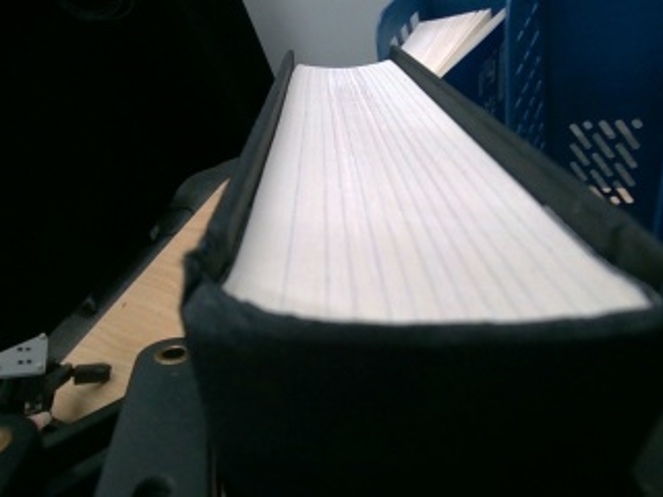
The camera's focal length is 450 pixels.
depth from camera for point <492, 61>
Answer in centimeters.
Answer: 30.7 centimeters
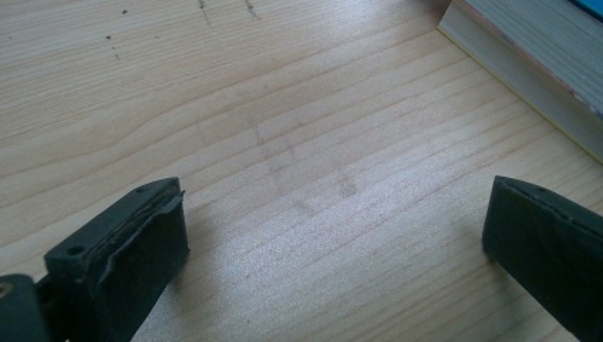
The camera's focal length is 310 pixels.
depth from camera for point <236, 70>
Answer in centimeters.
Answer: 13.0 centimeters
